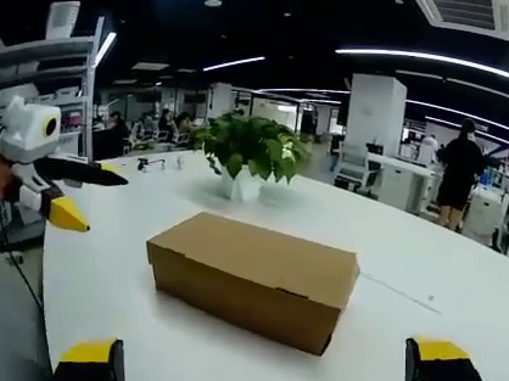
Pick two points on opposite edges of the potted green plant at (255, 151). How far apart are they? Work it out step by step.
Actual size ≈ 22.7 cm
Edges: (233, 113), (270, 177)
Size in the image = √((270 − 233)² + (177 − 113)²) = 74 px
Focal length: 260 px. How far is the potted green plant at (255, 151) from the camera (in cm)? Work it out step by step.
Distance from the camera = focal length × actual size ÷ size in the image = 260 × 22.7 ÷ 74 = 79.8 cm
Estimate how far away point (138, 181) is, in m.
1.004
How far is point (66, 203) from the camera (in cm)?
20.3
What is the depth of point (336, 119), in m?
5.274
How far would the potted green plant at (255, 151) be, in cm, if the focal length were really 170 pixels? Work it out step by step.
Distance from the camera = focal length × actual size ÷ size in the image = 170 × 22.7 ÷ 74 = 52.1 cm
